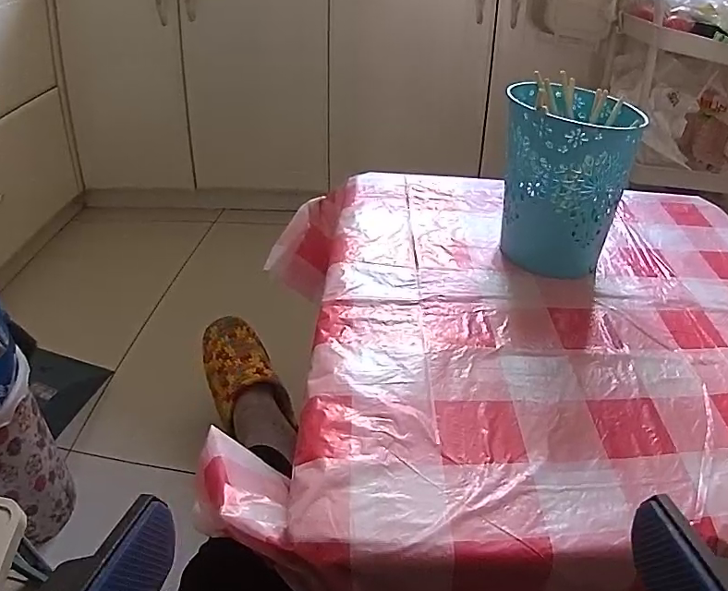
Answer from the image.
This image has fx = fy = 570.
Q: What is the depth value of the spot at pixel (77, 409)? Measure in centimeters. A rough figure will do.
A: 94 centimeters
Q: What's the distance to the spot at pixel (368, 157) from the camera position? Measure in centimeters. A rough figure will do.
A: 140 centimeters
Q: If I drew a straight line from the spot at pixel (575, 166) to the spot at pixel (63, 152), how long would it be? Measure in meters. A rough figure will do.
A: 1.44 meters
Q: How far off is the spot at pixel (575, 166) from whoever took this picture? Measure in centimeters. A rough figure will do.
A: 45 centimeters
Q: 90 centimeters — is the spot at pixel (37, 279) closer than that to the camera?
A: no
